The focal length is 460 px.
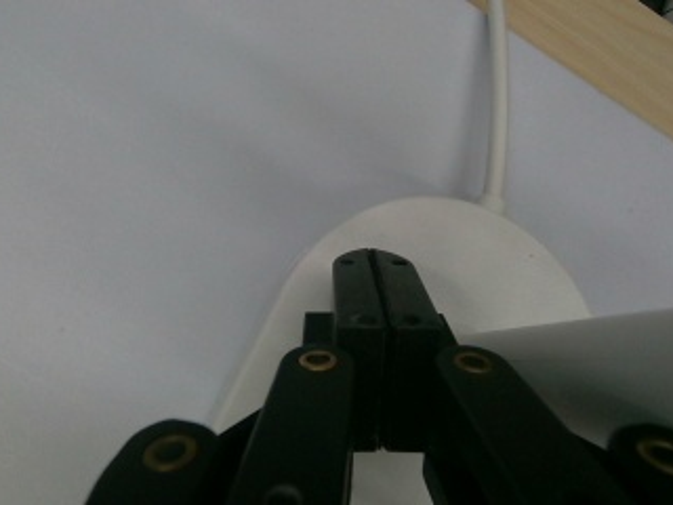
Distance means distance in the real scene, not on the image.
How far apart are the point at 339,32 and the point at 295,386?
15.3cm

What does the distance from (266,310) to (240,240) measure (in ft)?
0.078

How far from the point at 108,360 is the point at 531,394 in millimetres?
113

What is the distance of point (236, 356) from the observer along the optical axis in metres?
0.138

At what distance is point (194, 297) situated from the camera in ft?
0.455

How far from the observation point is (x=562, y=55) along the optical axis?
22.4 cm

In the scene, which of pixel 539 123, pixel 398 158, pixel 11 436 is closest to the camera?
pixel 11 436

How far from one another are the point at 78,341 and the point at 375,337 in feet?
0.316

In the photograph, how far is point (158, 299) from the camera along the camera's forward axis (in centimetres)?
13.6

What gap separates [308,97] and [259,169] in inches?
1.34

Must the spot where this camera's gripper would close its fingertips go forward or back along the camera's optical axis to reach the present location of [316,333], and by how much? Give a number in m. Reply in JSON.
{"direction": "back", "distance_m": 0.026}

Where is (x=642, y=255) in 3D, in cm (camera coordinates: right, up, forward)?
(12.5, -0.1, 19.0)

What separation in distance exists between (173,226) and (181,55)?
6.2 cm

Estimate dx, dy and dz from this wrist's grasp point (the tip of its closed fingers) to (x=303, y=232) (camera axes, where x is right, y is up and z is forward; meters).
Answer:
(-0.016, 0.013, 0.040)

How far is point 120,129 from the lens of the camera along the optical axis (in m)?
0.145

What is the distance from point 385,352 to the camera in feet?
0.249

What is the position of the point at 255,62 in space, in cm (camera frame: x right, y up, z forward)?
(-2.9, 6.9, 16.4)

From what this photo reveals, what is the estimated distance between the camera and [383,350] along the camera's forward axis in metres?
0.075

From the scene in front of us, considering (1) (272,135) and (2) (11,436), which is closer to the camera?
(2) (11,436)

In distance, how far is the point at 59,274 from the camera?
0.426 ft

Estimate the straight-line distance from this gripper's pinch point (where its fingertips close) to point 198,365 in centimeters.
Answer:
5.8

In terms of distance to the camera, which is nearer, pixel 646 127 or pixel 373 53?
pixel 373 53

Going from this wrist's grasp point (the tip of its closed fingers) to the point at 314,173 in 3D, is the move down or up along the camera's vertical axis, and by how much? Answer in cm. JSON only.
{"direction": "up", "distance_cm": 3.4}

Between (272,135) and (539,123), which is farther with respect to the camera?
(539,123)

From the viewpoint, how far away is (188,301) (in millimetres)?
138

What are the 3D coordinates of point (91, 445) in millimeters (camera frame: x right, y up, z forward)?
(-67, -53, 122)

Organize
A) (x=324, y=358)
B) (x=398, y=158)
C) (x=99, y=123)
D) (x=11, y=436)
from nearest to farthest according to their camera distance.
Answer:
(x=324, y=358)
(x=11, y=436)
(x=99, y=123)
(x=398, y=158)
